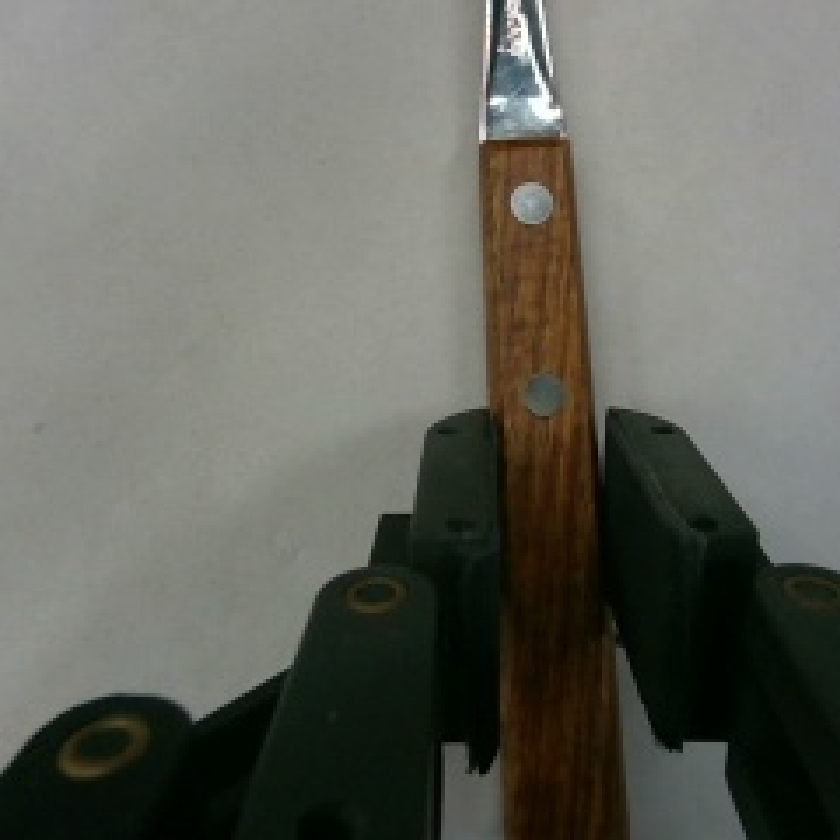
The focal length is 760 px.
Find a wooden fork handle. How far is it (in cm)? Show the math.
Position in the image: (547, 526)
Endpoints: (498, 424), (592, 417)
Size in pixels = √((592 − 498)² + (424 − 417)²) = 94 px
Physical size ≈ 1.1 cm
Depth = focal length × physical size / size in pixels = 760 × 1.1 / 94 = 8.9 cm
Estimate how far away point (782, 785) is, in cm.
6.4
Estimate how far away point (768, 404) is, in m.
0.12
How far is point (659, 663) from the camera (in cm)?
7.5
